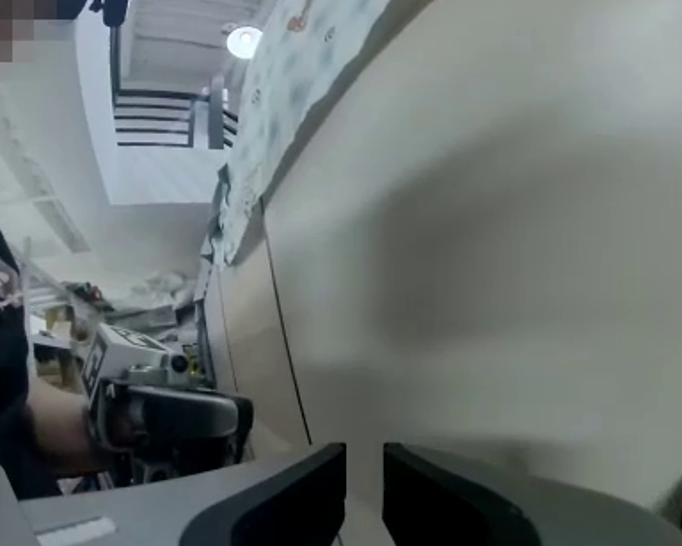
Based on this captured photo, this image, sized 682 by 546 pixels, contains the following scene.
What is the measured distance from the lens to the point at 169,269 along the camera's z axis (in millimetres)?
2931

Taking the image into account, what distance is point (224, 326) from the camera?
1203mm

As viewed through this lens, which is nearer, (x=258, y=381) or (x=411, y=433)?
(x=411, y=433)

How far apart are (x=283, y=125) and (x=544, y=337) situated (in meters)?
0.40

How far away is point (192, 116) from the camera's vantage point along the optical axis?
2571mm

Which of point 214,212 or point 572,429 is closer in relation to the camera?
point 572,429

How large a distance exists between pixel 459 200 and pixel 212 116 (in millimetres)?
3358

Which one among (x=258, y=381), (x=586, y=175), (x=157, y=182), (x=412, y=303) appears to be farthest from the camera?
(x=157, y=182)

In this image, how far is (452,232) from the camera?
17.5cm

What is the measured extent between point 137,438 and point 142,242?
2.98 m

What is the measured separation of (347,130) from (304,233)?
5.68 inches

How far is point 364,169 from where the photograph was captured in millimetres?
250

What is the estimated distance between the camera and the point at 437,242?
0.18 m

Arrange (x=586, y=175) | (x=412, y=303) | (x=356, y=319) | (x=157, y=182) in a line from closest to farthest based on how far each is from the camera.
(x=586, y=175) < (x=412, y=303) < (x=356, y=319) < (x=157, y=182)

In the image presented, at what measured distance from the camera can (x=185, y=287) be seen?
2.76m

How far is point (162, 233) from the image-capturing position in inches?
97.34

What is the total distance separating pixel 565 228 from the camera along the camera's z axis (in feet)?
0.37

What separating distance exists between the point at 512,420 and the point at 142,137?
3298 millimetres

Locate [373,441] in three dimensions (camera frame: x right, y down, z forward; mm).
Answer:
(35, 190, 262)

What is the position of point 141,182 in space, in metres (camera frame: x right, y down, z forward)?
(-1.729, -0.833, 2.049)

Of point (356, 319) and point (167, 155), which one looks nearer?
point (356, 319)

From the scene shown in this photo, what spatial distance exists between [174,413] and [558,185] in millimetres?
295

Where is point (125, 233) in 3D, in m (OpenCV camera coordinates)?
(-2.075, -0.438, 2.249)
